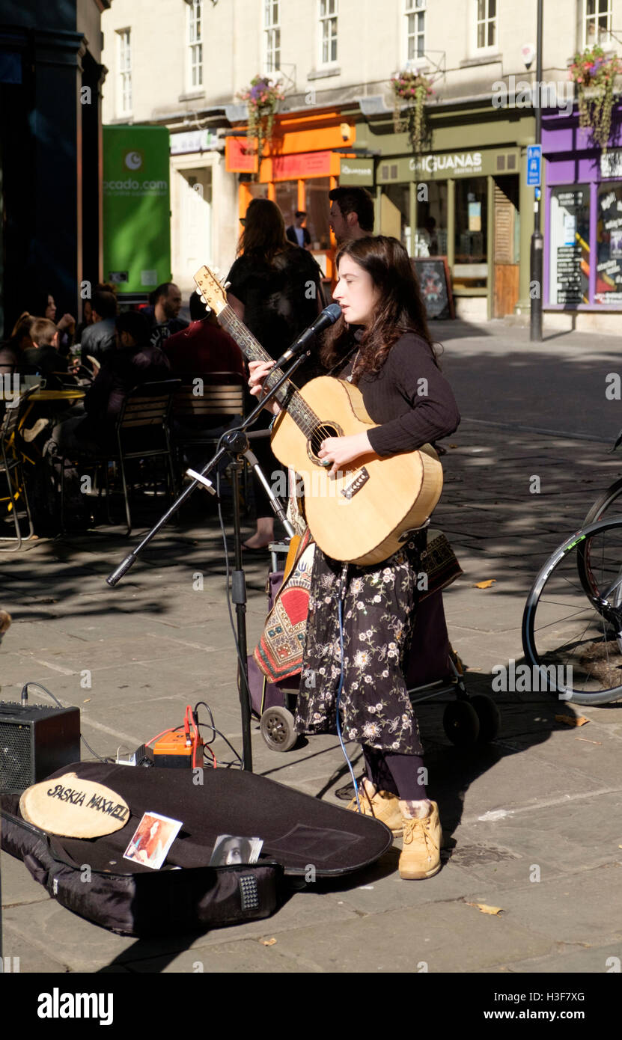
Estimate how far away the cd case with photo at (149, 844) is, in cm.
380.9
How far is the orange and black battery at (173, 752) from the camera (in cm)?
456.6
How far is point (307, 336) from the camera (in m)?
4.176
